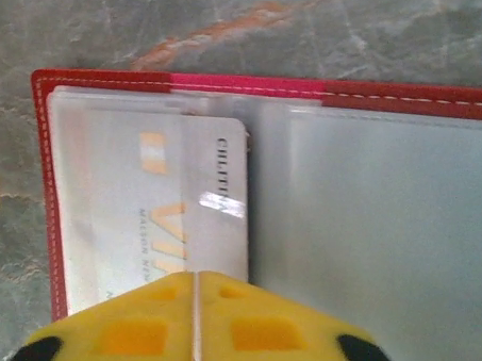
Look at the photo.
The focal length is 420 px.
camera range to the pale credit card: 4.6 in.
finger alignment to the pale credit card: Left: 0.4 in; up: 0.1 in.
